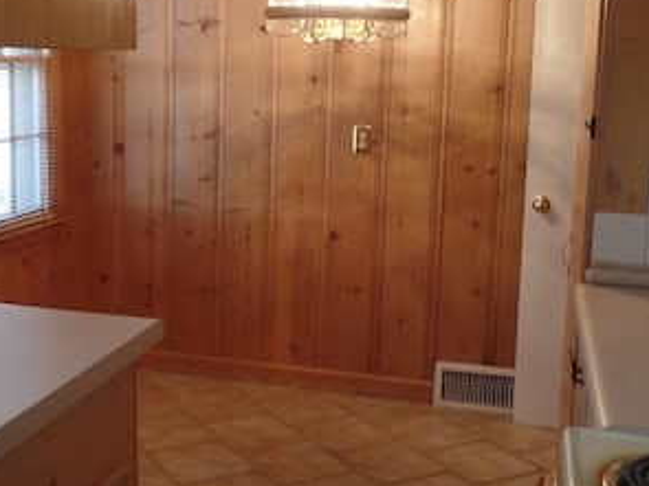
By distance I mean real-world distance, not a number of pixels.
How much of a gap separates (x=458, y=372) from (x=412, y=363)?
7.9 inches

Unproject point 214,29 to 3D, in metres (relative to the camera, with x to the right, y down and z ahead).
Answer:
(-0.49, -0.95, 4.24)

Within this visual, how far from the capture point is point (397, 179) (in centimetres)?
417

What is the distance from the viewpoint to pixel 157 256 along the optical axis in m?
4.50

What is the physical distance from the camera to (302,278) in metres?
4.36

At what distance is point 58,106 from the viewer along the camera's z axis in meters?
4.29

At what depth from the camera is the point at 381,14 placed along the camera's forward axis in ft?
9.42

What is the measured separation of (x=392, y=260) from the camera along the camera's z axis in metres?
4.24

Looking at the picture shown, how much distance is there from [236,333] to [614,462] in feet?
10.3

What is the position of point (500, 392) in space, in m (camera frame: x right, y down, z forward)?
(0.74, 0.63, 4.22)

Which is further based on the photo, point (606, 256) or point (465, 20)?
point (465, 20)

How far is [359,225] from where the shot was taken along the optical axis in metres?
4.25

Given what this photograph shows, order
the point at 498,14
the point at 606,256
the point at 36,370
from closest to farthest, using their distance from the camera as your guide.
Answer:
the point at 36,370, the point at 606,256, the point at 498,14

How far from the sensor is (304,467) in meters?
3.61

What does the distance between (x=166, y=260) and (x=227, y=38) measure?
1.07 m

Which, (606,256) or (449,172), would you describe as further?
(449,172)

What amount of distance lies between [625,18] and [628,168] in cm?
37

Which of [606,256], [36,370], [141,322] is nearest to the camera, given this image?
[36,370]

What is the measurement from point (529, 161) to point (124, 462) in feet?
8.49

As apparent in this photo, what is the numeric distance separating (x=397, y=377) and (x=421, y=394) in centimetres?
13

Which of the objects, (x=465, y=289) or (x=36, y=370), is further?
(x=465, y=289)

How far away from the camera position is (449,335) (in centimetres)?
424

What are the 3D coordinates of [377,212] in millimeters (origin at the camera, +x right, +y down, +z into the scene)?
(223, -135, 4218)
